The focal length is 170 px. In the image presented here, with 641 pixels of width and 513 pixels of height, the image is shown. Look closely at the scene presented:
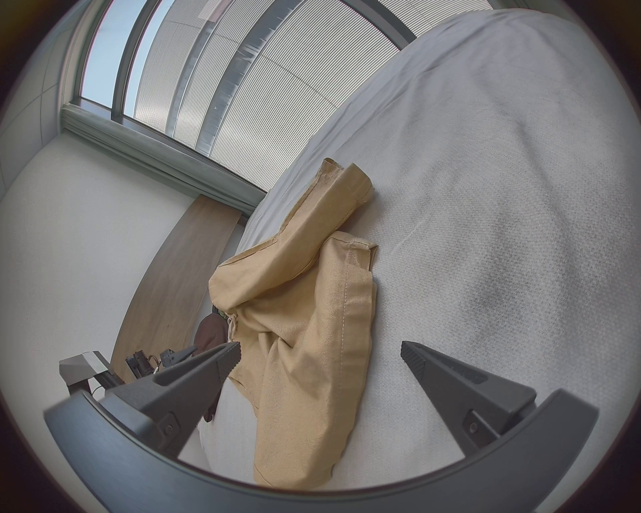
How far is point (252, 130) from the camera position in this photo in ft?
3.211

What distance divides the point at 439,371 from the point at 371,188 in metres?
0.151

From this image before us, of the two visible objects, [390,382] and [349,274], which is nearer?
[390,382]

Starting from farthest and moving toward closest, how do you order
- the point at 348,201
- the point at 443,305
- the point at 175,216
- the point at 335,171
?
the point at 175,216 > the point at 335,171 > the point at 348,201 > the point at 443,305

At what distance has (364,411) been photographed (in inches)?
3.48

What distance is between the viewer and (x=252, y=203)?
1271 mm

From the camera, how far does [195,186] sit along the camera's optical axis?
108.4 cm

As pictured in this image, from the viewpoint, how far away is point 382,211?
0.156m

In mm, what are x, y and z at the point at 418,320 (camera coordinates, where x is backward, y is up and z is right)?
(-91, -38, 59)

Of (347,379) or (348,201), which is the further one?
(348,201)

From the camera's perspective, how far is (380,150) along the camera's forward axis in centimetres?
20.6

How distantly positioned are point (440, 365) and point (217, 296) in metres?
0.408

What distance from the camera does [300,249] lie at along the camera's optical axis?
0.179m

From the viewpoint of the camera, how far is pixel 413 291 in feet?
0.333

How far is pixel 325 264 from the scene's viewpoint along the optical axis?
0.154m

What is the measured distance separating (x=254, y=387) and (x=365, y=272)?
0.230m

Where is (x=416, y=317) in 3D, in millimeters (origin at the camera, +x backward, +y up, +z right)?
(-93, -37, 58)

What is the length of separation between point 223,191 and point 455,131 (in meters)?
1.402

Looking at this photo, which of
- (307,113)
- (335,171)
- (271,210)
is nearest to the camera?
(335,171)

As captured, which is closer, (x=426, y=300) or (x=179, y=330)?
(x=426, y=300)

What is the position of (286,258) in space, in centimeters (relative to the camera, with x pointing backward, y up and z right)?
(-18.7, -0.2, -3.7)

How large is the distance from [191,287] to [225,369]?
1.090m

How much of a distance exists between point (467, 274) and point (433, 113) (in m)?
0.199
